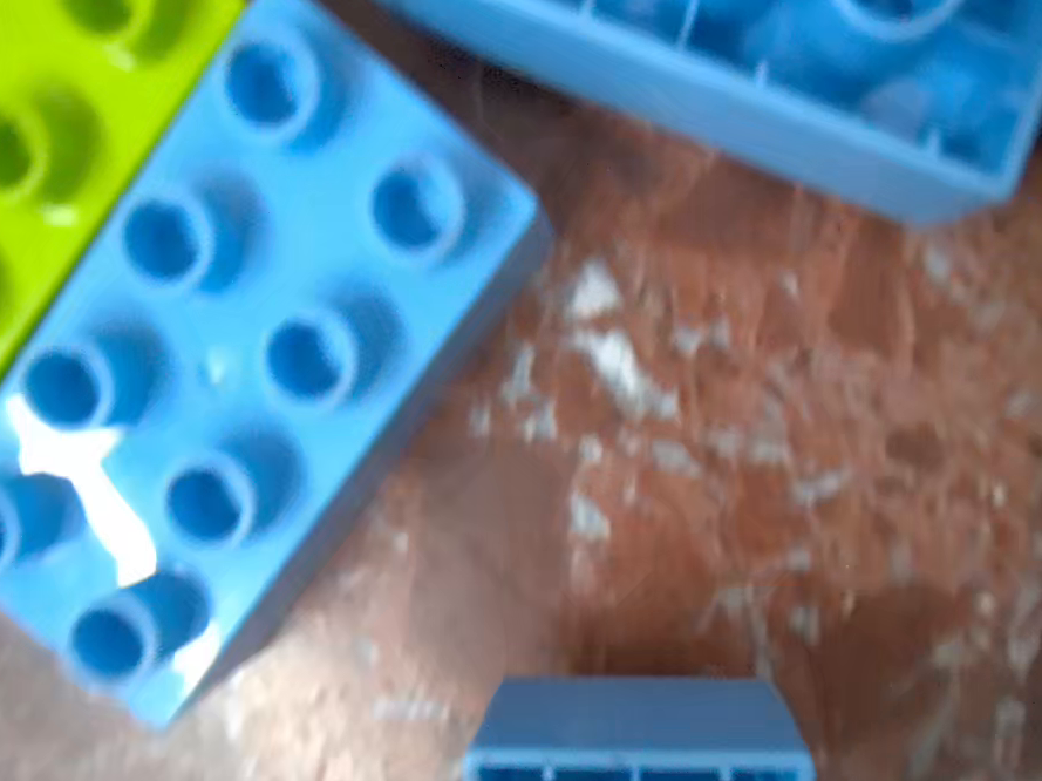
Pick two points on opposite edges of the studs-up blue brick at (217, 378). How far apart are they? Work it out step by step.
Real size ≈ 6.3 cm
Edges: (33, 633), (422, 95)
Size in pixels = sqrt((422 - 33)^2 + (633 - 95)^2) = 664 px
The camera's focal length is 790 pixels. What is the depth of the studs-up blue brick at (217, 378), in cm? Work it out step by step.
Depth = focal length * real size / size in pixels = 790 * 6.3 / 664 = 7.5 cm
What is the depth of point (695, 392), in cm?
9.5
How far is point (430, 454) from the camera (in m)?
0.097
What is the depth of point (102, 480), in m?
0.078
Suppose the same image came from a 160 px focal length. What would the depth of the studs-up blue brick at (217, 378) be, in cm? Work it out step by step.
Depth = focal length * real size / size in pixels = 160 * 6.3 / 664 = 1.5 cm
